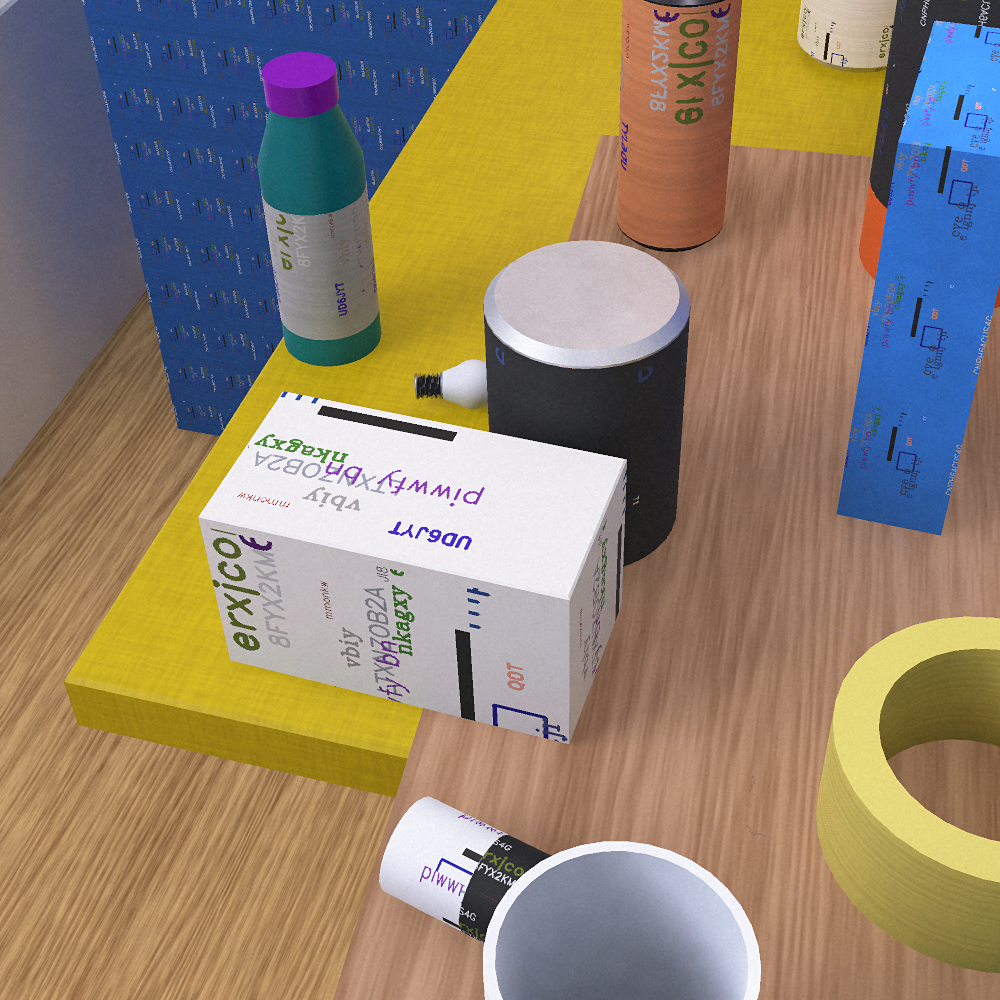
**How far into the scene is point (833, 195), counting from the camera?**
~0.798m.

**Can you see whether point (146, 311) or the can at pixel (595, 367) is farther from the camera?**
Point (146, 311).

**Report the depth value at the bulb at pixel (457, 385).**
~0.671m.

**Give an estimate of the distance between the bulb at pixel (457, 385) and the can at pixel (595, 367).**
~0.146m.

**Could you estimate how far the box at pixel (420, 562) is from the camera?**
~0.511m.

